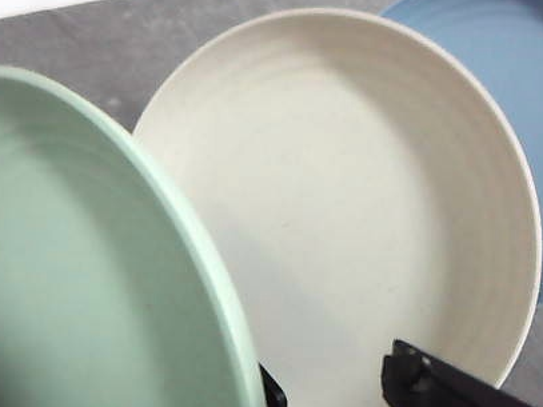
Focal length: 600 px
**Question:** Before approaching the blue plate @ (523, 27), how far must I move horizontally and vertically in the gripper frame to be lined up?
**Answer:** In the gripper's own frame, pointing the fingers straight at the blue plate @ (523, 27) calls for a shift of 19.3 centimetres to the right and 6.5 centimetres up.

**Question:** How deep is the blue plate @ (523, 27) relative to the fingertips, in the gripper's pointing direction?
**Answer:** Close to 25.2 centimetres.

